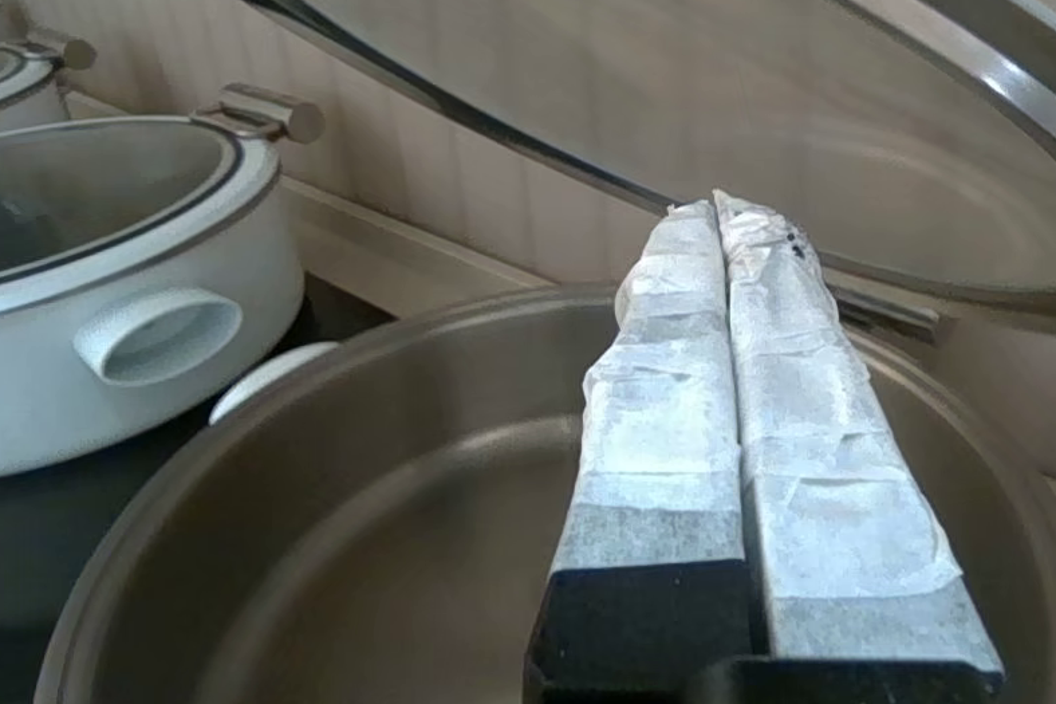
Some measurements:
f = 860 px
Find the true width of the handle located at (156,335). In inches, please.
My estimate is 1.8 inches.
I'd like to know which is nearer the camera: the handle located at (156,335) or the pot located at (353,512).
Should be the pot.
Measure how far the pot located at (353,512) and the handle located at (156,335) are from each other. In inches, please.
Around 7.1 inches.
